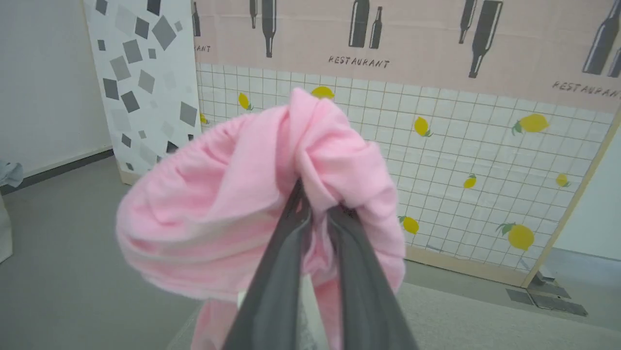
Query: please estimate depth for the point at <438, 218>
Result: 0.799 m
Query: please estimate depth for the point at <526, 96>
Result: 0.609 m
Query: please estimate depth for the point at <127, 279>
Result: 0.748 m
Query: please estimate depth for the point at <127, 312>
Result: 0.657 m
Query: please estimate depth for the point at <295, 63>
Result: 0.749 m
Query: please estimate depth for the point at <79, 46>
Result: 1.232 m
